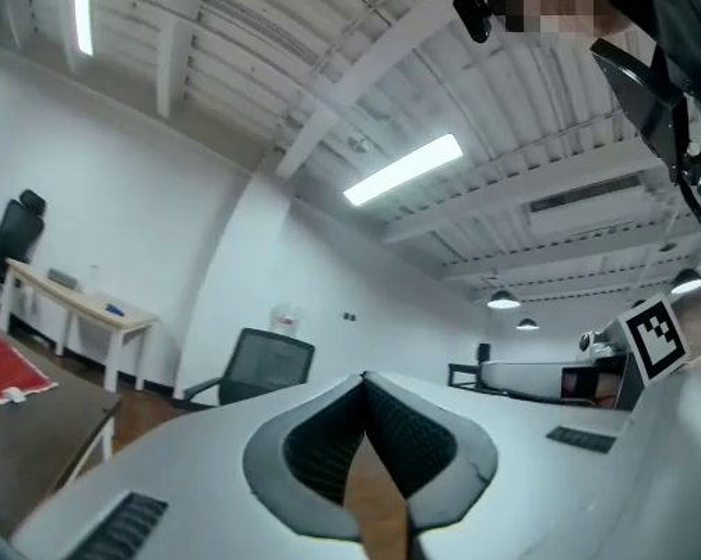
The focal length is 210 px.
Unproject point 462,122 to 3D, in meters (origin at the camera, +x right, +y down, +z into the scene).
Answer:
(0.965, -1.381, 1.412)

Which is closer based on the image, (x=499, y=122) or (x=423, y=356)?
(x=499, y=122)

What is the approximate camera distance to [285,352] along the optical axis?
3.745 ft

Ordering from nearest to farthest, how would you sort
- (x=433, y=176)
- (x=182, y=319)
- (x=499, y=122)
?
(x=499, y=122) → (x=182, y=319) → (x=433, y=176)

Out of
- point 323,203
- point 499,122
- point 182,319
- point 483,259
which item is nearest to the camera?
point 499,122

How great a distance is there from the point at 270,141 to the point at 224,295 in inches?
70.20

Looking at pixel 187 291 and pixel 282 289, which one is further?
pixel 282 289

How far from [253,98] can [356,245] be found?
2.206 m

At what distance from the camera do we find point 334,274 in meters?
2.784

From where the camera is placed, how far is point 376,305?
10.361 ft

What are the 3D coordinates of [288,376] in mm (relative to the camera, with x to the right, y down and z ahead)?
(-333, 513, 1068)

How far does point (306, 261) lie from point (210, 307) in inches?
47.36

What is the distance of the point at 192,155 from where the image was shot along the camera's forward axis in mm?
1771

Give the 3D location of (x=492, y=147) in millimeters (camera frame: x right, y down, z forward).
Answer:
(1340, -1265, 1539)

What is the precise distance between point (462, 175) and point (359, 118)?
126.7 cm

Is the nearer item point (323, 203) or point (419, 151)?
point (419, 151)

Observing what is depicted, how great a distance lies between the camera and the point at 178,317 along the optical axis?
170.6 cm

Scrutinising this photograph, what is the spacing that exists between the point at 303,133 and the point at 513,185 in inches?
85.60

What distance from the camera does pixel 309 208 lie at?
2618mm

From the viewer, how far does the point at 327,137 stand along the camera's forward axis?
1948mm

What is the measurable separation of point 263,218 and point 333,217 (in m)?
0.985

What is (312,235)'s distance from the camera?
2.629 metres

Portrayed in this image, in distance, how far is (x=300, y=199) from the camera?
8.081ft
